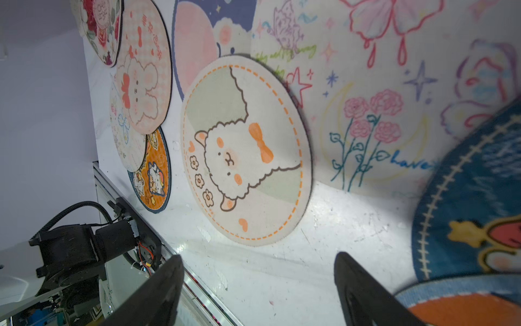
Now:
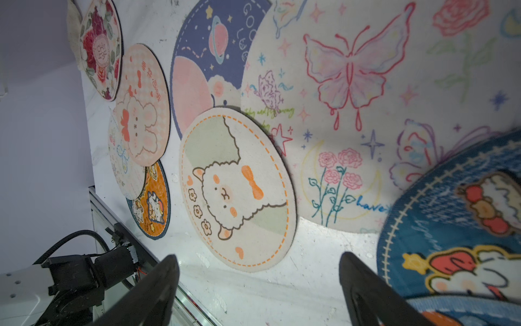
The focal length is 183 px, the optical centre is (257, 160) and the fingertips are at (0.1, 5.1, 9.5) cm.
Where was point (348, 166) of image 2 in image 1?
[383, 114]
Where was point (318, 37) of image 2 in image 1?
out of view
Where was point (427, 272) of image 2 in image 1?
[483, 245]
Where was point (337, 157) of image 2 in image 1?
[369, 103]
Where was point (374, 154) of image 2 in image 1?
[421, 94]
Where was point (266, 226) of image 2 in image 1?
[274, 193]
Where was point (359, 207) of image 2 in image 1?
[394, 165]
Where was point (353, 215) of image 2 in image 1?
[385, 175]
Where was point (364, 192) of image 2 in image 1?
[402, 146]
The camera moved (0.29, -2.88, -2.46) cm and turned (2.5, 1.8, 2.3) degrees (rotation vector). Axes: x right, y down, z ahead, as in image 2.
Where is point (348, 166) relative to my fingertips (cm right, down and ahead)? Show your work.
Same point in image 1: (383, 114)
Lens distortion: small
Without the rotation = (383, 114) rotated by (-2.5, -1.8, -2.3) degrees = (372, 119)
Shift in y = 119 - 166 = -47 px
Pixels from centre = 119 - 160 = -41 px
Depth = (focal length * move down - pixels from centre * move ahead) / shift = (183 * (-2.88) - (-41) * (-2.46)) / (-47) = (-527.04 - 100.86) / (-47) = -627.9 / (-47) = 13.4 cm
Right of the camera = (x - centre x) * depth / focal length = (348 - 257) * 13.4 / 183 = 6.7 cm
Down from the camera = (y - centre y) * depth / focal length = (166 - 160) * 13.4 / 183 = 0.4 cm
Offset = (right, down, depth) - fingertips = (6.7, 0.4, 13.4) - (0.1, 5.1, 9.5) = (6.6, -4.7, 3.9) cm
If I closed now, would that point be between the fingertips? no
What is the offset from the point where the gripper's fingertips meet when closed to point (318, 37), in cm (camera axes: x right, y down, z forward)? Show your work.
Same point in image 1: out of view, so can't triangulate
Depth by eye: about 13.7 cm
Right of the camera: about 4.6 cm
Down from the camera: about -8.6 cm
Offset = (right, down, depth) - fingertips = (4.6, -8.6, 13.7) - (0.1, 5.1, 9.5) = (4.5, -13.7, 4.2) cm
If I closed now, would that point be between the fingertips? no
